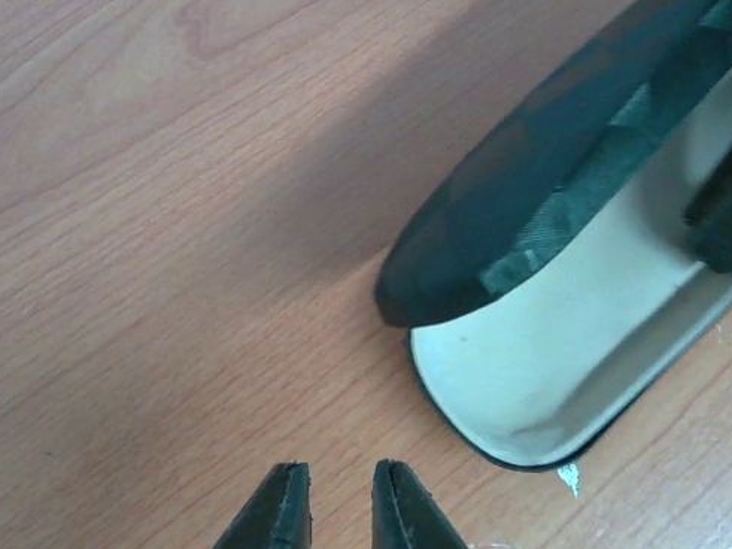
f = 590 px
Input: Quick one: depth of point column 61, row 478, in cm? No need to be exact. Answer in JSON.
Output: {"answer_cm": 15}
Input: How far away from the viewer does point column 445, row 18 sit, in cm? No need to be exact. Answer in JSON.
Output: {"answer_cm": 20}
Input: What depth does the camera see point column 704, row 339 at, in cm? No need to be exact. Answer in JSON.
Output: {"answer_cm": 18}
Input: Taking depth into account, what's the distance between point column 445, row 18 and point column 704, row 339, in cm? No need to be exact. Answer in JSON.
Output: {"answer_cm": 13}
